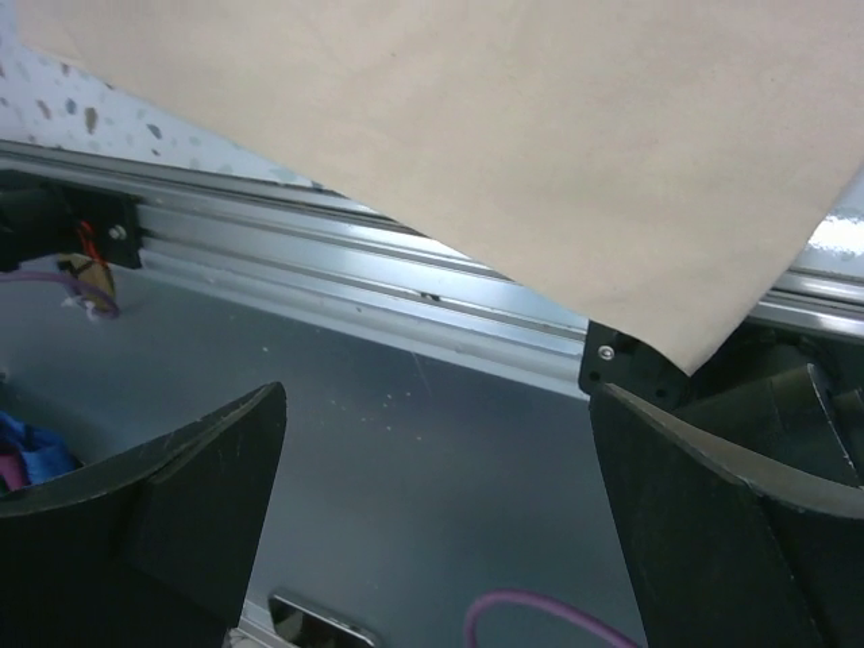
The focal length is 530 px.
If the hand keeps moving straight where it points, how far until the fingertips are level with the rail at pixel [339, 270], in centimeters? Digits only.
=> 20.6
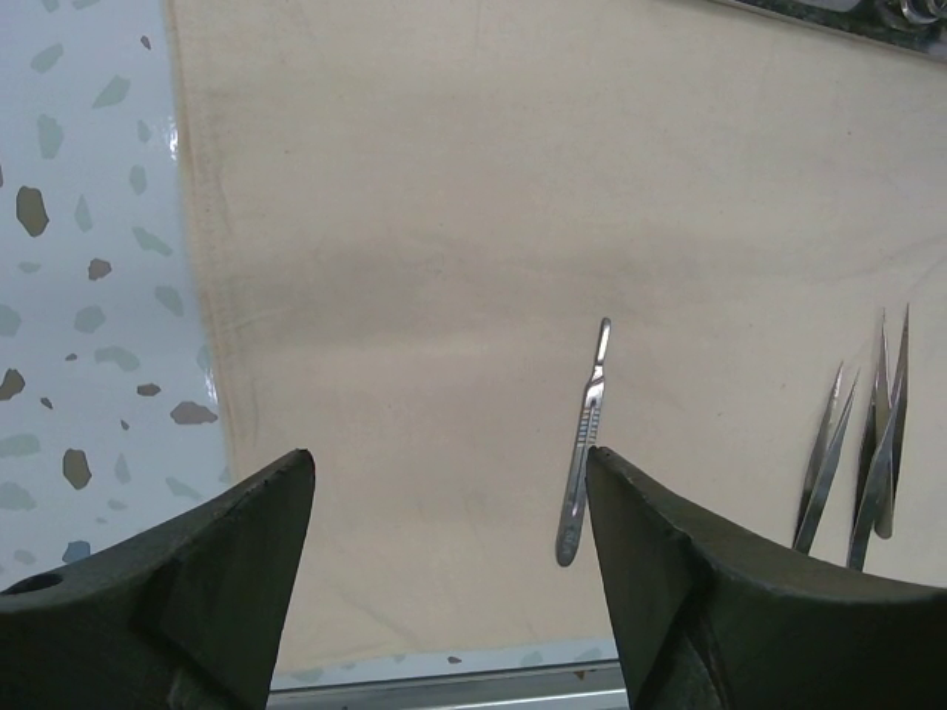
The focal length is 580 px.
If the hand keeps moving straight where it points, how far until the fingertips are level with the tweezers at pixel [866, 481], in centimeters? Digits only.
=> 8.1
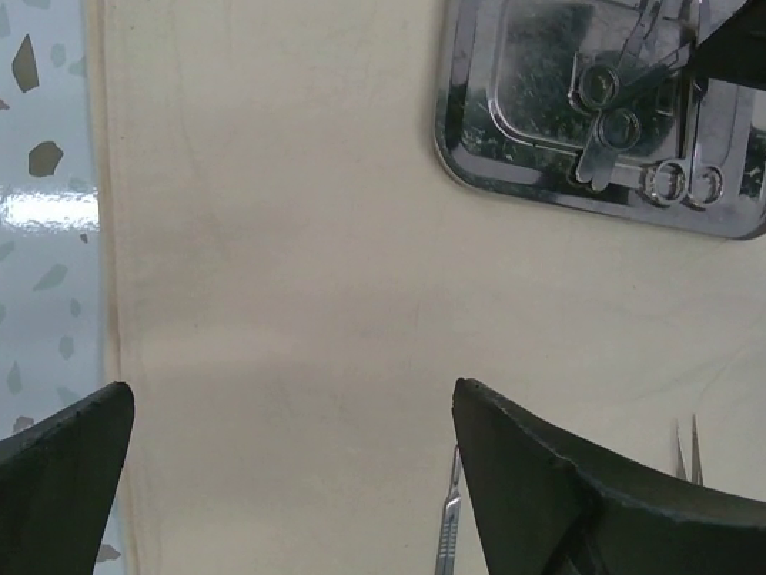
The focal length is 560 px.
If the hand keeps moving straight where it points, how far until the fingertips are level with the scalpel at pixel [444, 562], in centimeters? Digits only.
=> 1.8
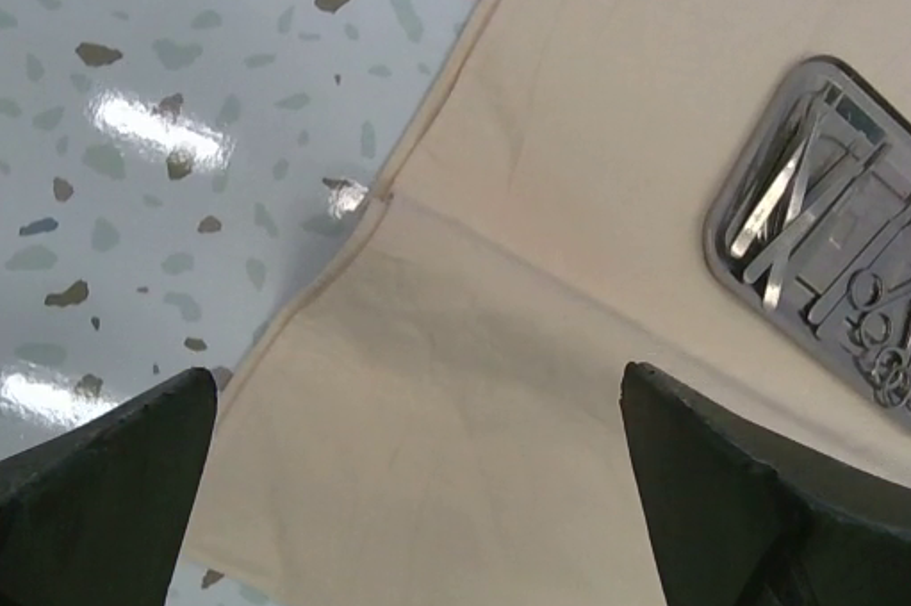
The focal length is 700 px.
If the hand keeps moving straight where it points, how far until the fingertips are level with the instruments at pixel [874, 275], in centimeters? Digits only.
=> 20.7
